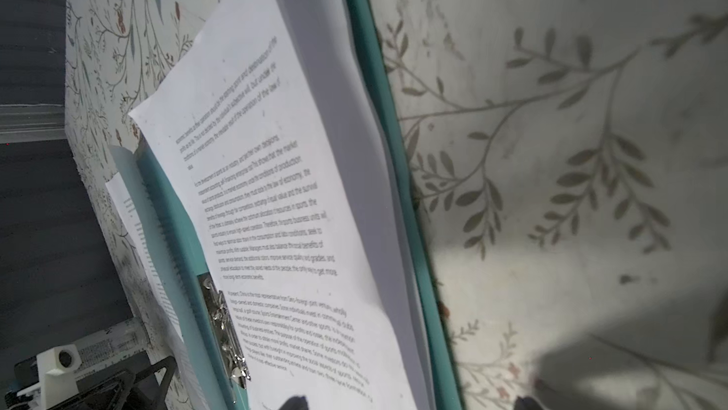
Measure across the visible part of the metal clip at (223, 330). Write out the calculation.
Real size ≈ 9.0 cm
Edges: (204, 273), (242, 387)
Size in the image = √((242 - 204)² + (387 - 273)²) = 120 px
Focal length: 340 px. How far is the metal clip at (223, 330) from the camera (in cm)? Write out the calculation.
Distance = focal length × real size / size in the image = 340 × 9.0 / 120 = 25.5 cm
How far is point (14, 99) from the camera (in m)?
0.567
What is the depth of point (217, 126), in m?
0.177
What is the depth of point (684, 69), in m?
0.060
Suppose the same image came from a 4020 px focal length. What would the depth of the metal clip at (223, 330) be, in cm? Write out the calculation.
Distance = focal length × real size / size in the image = 4020 × 9.0 / 120 = 301.5 cm
